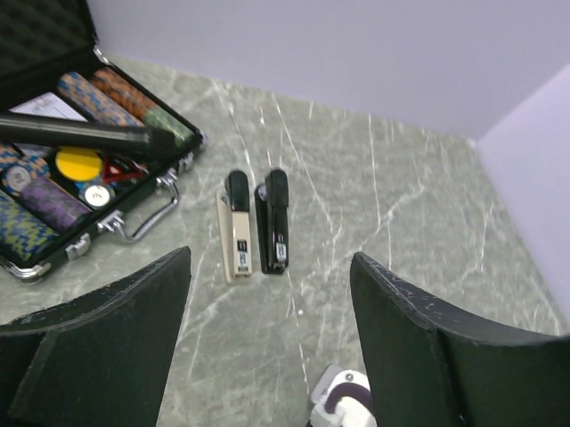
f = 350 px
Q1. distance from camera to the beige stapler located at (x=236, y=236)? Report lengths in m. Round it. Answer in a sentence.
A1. Relative to the camera, the beige stapler located at (x=236, y=236) sits at a depth of 0.45 m.

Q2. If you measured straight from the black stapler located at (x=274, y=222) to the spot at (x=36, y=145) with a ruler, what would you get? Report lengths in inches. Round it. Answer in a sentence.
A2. As the crow flies, the black stapler located at (x=274, y=222) to the spot at (x=36, y=145) is 12 in.

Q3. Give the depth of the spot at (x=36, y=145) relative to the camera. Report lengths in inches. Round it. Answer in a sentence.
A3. From where the picture was taken, the spot at (x=36, y=145) is about 16 in away.

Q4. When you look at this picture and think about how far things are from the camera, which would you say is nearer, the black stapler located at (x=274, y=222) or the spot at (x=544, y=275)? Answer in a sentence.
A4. Between the black stapler located at (x=274, y=222) and the spot at (x=544, y=275), the lens is nearest to the black stapler located at (x=274, y=222).

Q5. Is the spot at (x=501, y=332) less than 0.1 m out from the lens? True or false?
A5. True

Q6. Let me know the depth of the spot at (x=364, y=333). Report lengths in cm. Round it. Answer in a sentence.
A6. The spot at (x=364, y=333) lies at roughly 12 cm from the camera.

